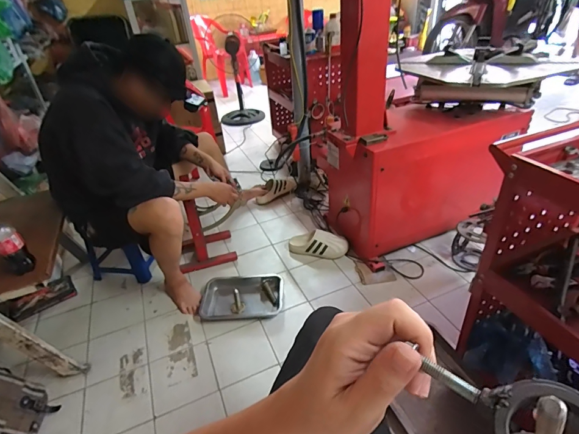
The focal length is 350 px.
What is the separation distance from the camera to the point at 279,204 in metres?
1.87

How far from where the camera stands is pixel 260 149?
2.44m

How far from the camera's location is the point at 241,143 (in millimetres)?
2531

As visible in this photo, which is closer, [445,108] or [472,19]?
[445,108]

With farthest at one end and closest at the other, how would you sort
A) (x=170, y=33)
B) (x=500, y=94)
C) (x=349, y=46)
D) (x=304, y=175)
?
(x=170, y=33) > (x=304, y=175) > (x=500, y=94) > (x=349, y=46)

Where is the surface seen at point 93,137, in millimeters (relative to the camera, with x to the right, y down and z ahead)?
(-569, -231, 1009)

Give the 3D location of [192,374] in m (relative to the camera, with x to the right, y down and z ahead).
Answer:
(-0.306, 0.497, 1.099)

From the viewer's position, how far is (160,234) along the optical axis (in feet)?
3.60

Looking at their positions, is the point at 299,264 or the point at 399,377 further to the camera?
the point at 299,264

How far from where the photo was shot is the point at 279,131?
2.42m

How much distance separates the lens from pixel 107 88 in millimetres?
1022

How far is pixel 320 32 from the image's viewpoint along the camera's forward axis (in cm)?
168.8

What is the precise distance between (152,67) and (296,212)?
0.96 m

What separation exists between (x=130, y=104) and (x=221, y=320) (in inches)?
31.23

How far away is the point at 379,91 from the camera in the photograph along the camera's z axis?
117.6cm

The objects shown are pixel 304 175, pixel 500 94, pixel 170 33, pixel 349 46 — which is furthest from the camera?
pixel 170 33

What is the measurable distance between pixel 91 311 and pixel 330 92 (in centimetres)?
147.3

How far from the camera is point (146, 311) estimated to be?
4.326 ft

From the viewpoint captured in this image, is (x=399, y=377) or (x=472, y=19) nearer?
(x=399, y=377)

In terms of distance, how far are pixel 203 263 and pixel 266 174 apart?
0.82m

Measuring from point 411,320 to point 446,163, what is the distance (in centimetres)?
141.1

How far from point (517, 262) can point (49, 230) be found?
133.9 cm

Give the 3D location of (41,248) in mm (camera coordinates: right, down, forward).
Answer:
(-714, 90, 1002)
